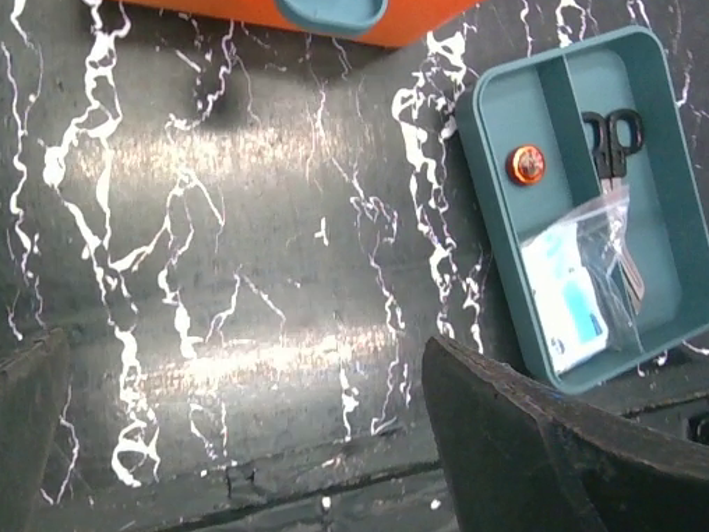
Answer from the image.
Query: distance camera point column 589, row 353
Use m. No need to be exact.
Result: about 0.44 m
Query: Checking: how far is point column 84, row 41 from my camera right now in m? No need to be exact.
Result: about 0.31 m
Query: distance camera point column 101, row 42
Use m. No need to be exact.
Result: about 0.32 m
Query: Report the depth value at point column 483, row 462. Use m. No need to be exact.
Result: about 0.12 m
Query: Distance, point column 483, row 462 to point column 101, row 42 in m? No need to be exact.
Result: about 0.30 m
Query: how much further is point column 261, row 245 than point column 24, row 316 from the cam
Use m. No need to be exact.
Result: about 0.06 m
